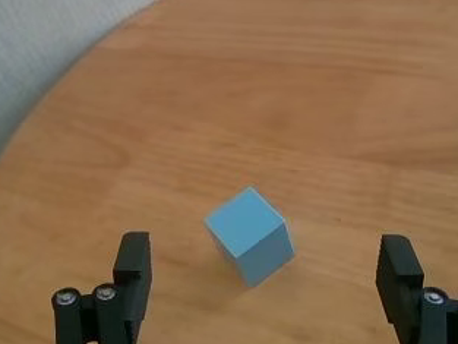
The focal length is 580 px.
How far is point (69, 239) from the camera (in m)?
0.343
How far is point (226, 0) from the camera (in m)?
0.492
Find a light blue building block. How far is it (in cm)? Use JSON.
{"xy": [246, 227], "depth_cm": 28.0}
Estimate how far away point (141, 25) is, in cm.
49.7
